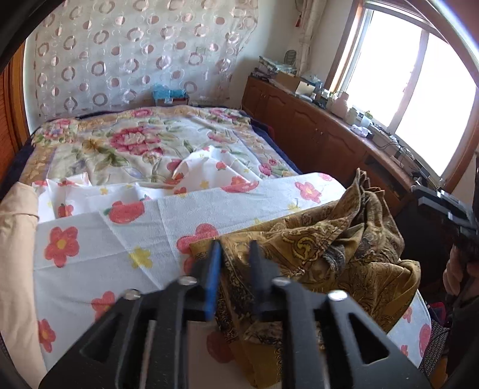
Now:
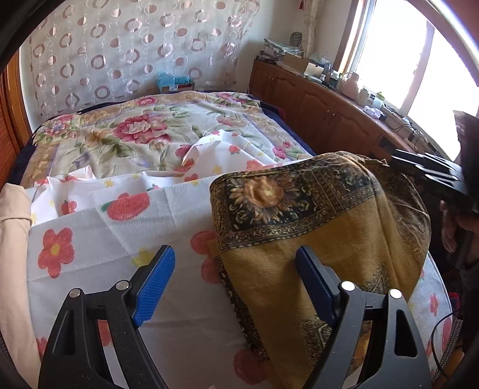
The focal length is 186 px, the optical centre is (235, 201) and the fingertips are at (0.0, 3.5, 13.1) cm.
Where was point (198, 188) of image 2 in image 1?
[185, 201]
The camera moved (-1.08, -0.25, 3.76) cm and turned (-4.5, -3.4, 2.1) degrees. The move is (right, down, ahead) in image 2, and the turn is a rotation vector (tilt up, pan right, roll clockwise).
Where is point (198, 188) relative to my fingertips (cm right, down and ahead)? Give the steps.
In image 1: (185, 201)
Lens distortion: small
Without the rotation = (185, 201) rotated by (4.5, 3.4, -2.1) degrees = (196, 188)
Disparity in x = 196 - 198 = -2 px, too small to triangulate
Estimated depth ~ 18.1 cm
Right of the camera = (x - centre x) * depth / focal length = (198 - 235) * 18.1 / 186 = -3.6 cm
Down from the camera = (y - centre y) * depth / focal length = (188 - 201) * 18.1 / 186 = -1.3 cm
Offset = (right, down, depth) - fingertips = (-3.6, -1.3, 18.1) - (0.0, 3.5, 13.1) = (-3.6, -4.8, 5.0) cm
Between the fingers? no
